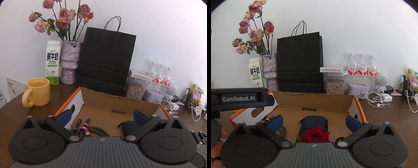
Query: Estimate how far from the lens the dark wooden counter at (392,116) is. Round it. Reply in plain English.
Result: About 28 centimeters from the camera.
Query: So how far away from us is the open cardboard box at (314,102) in this picture? Round it. Reply in plain English.
Result: I'd estimate 35 centimeters.
Query: Assess if the point at (264,84) is at a larger distance from the camera than the point at (342,98). Answer yes or no.
Result: yes
Query: Based on this photo, what's the distance between the dark wooden counter at (392,116) and the point at (378,104)? Round it. Reply in plain English.
Result: Approximately 9 centimeters.
Query: Can you tell how far the point at (331,17) is from the camera? Round it. Reply in plain English.
Result: Around 44 centimeters.
Query: How distant is the open cardboard box at (314,102) from the point at (376,111)? Round it. Reply in plain English.
Result: I get 25 centimeters.
